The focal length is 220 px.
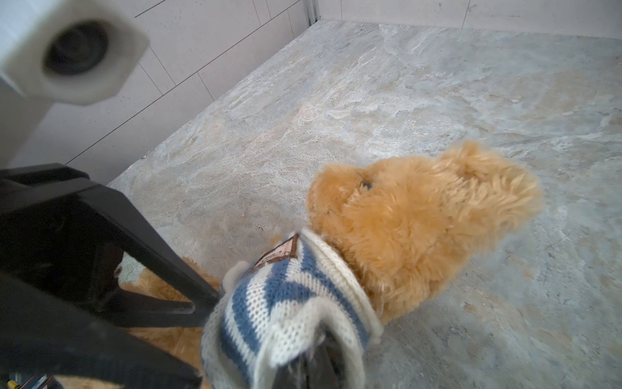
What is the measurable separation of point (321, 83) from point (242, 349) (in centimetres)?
46.1

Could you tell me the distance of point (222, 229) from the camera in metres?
0.307

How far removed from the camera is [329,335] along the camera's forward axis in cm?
8.4

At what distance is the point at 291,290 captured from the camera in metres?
0.091

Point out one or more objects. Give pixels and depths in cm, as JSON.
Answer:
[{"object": "teddy bear", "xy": [420, 219], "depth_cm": 11.6}, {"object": "blue-and-white striped shirt", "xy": [286, 303], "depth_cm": 8.6}]

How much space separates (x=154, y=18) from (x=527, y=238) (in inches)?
26.58

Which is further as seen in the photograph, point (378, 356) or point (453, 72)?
point (453, 72)

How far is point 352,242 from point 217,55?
23.86 inches

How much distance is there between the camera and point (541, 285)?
0.613ft

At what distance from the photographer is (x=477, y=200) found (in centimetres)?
10.9

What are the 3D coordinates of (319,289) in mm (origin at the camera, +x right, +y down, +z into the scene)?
(9, 34, 98)

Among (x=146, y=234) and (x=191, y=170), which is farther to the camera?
(x=191, y=170)

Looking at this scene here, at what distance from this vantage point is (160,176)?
0.414m

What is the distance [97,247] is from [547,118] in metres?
0.445

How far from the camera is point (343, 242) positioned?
127 mm

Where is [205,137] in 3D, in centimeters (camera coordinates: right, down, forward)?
(-18.9, -13.5, 44.2)

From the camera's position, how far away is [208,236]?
0.306 m

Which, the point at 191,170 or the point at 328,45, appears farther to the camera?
the point at 328,45
